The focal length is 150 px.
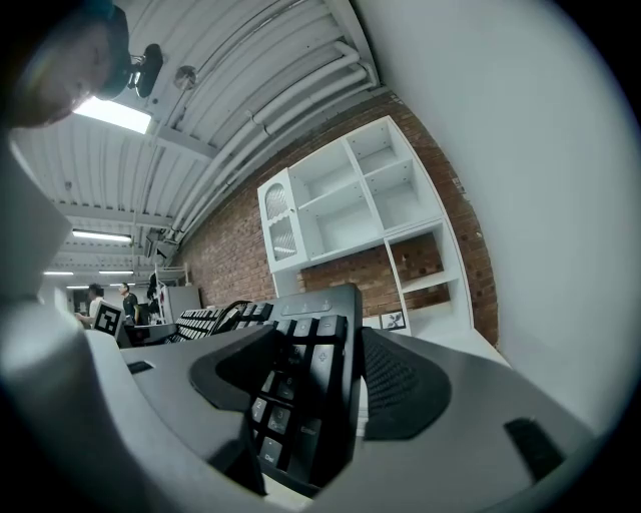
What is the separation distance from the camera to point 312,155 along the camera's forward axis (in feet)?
2.827

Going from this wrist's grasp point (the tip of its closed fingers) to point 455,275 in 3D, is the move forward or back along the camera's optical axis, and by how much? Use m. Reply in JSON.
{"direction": "forward", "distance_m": 0.400}

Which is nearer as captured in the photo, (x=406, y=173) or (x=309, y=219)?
(x=406, y=173)

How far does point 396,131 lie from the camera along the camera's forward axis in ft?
2.054

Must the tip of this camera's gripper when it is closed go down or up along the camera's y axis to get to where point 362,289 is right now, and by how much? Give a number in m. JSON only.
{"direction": "down", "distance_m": 0.190}

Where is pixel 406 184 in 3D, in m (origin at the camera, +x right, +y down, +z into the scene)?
(0.538, -0.428, 0.817)

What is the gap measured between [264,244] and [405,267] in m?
1.237

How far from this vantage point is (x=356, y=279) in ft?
3.332

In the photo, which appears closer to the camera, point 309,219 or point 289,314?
point 289,314

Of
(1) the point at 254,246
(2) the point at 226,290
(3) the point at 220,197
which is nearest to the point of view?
(1) the point at 254,246

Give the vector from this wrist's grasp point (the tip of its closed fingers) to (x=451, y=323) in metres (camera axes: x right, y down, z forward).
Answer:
(0.659, 0.293, 0.462)

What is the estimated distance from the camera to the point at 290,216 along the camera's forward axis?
0.885m

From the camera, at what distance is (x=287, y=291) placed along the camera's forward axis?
1.021 m

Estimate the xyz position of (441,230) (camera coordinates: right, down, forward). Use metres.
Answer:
(0.562, -0.105, 0.583)

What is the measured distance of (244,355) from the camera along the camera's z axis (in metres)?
0.059

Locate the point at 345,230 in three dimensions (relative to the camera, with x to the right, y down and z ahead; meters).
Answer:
(0.170, -0.152, 0.993)

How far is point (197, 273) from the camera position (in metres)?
2.318

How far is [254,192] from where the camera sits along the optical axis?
5.178 feet

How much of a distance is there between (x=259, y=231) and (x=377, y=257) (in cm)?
115.9

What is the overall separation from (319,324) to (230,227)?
6.815 feet

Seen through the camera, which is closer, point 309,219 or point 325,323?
point 325,323

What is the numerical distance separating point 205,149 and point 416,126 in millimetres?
2128

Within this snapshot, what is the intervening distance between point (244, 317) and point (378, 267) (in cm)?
94.8

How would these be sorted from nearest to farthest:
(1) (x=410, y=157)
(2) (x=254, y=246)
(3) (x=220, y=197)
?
(1) (x=410, y=157), (2) (x=254, y=246), (3) (x=220, y=197)

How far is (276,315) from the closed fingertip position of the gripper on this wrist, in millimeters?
28

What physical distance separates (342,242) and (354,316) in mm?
922

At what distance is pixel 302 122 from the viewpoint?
1.144 metres
